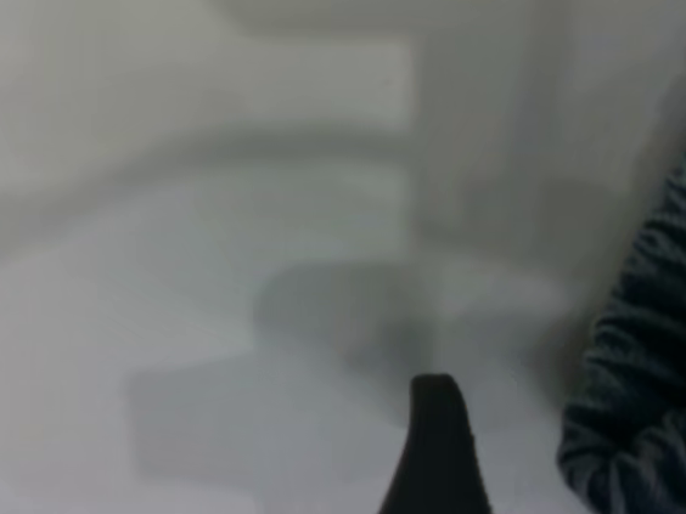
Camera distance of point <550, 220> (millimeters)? 116
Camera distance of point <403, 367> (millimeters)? 120
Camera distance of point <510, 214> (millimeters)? 115
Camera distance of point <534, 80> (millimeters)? 110
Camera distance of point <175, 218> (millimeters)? 112
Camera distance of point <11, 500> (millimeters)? 122
